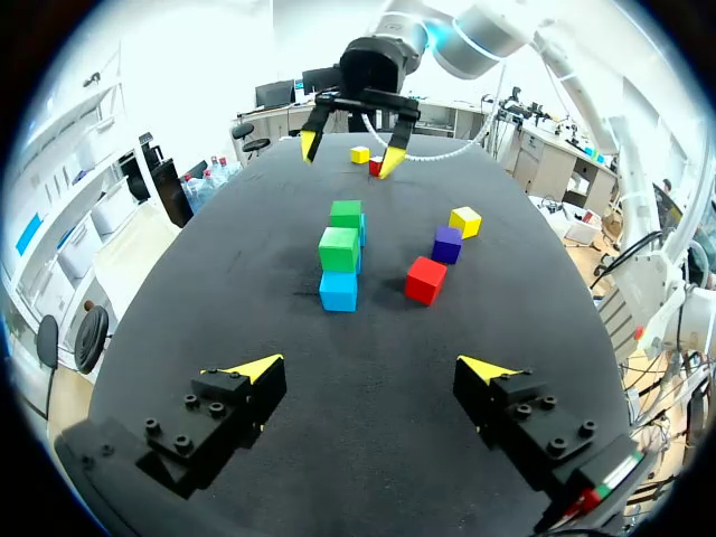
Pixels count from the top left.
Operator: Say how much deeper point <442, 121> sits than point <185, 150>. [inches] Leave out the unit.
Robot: 30.4
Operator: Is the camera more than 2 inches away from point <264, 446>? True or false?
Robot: true
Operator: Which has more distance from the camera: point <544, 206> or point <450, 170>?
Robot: point <544, 206>
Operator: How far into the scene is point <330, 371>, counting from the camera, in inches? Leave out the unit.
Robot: 7.1
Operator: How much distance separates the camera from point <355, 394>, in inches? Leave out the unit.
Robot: 6.6
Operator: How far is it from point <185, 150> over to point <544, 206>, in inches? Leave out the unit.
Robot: 133.1
